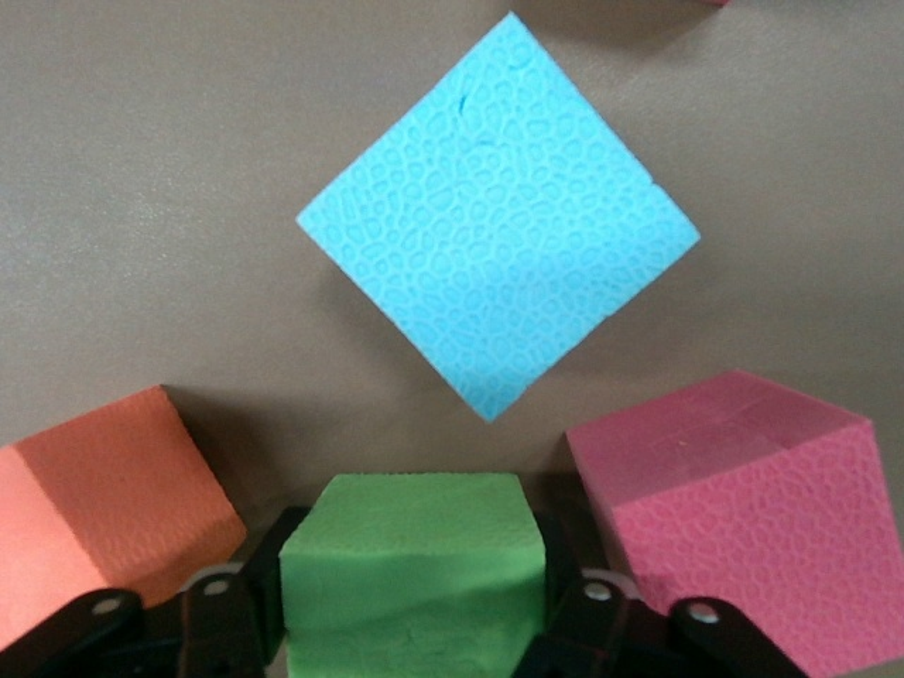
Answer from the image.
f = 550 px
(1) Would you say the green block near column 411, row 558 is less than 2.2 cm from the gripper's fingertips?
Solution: nope
